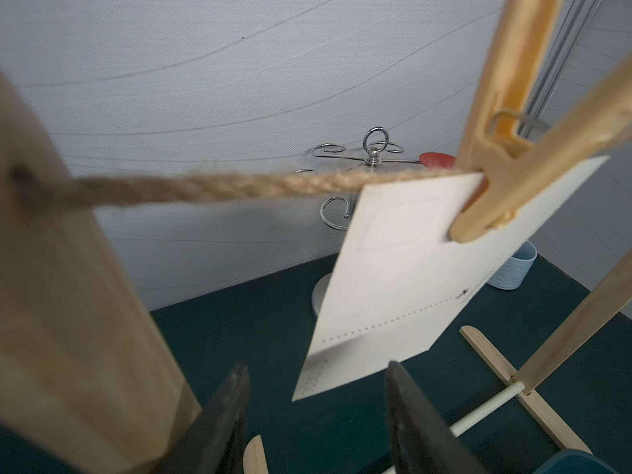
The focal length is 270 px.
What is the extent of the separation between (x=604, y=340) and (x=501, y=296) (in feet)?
0.568

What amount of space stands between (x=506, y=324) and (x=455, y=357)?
0.462ft

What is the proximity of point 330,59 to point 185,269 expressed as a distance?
407 mm

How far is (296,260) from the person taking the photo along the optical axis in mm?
613

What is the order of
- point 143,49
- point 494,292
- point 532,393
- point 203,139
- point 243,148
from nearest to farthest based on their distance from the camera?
point 143,49 < point 203,139 < point 243,148 < point 532,393 < point 494,292

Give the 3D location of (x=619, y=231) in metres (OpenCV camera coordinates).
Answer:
(0.660, -0.011, 0.577)

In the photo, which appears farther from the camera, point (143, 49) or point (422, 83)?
point (422, 83)

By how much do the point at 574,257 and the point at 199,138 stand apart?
0.877m

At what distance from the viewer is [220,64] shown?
0.323m

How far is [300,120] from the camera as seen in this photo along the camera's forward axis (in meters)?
0.416

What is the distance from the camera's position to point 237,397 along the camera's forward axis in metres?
0.083

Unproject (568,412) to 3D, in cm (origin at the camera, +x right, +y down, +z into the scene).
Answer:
(39.2, 25.5, 42.0)

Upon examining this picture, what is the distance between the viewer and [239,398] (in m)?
0.085

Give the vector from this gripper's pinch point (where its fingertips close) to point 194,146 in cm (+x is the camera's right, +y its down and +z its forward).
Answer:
(-16.8, -16.6, 26.9)

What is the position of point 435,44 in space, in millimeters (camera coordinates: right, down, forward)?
(205, -310, 446)

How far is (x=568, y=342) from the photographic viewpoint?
14.27 inches

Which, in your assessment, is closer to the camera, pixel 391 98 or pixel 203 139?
pixel 203 139

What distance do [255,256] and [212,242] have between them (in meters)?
0.098

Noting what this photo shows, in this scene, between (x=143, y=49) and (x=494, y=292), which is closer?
(x=143, y=49)

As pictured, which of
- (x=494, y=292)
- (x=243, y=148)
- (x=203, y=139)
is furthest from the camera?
(x=494, y=292)

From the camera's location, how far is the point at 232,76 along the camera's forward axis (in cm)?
33.7

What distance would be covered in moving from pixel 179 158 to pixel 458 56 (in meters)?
0.510

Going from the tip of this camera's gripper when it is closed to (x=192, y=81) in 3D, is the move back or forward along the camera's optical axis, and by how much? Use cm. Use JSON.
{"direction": "forward", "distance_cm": 22.3}

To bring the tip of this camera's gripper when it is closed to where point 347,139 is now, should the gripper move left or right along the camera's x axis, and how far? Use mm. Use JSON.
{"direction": "right", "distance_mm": 57}

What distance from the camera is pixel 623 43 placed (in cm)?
50.7

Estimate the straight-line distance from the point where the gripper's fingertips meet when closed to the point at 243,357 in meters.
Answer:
0.415

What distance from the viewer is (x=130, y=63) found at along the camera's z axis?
0.283 meters
